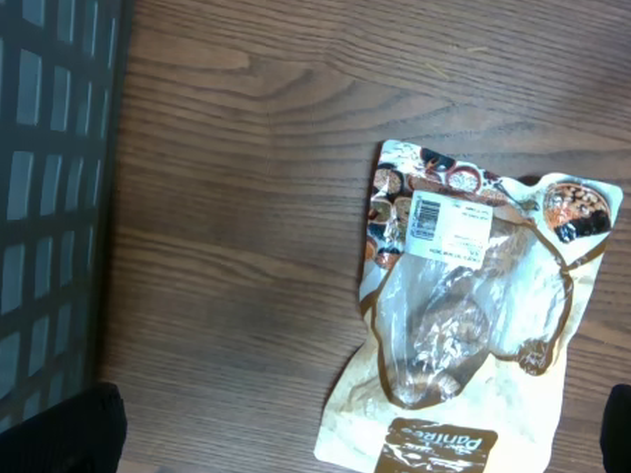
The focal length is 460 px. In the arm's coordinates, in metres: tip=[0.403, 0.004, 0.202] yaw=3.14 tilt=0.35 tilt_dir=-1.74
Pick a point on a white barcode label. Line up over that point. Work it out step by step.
White barcode label: at (447, 228)
Going straight down, the gripper lands at: (337, 265)
Gap right in the picture ≈ 0.065 m
Gap up in the picture ≈ 0.026 m
Picture right, in the arm's axes = (cos(yaw), sin(yaw)) = (cos(3.14), sin(3.14)) = (-1.000, 0.002)
Picture up, in the arm's axes = (-sin(yaw), cos(yaw)) = (-0.002, -1.000)
Move = gap right × picture right + gap up × picture up = 0.065 × (-1.000, 0.002) + 0.026 × (-0.002, -1.000) = (-0.065, -0.026) m
Goal = tip + move = (0.403, 0.004) + (-0.065, -0.026) = (0.338, -0.022) m
Length of the move = √((-0.065)² + (-0.026)²) = 0.070 m
Already lined up (within 0.02 m)? 0.070 ≥ 0.02, so no
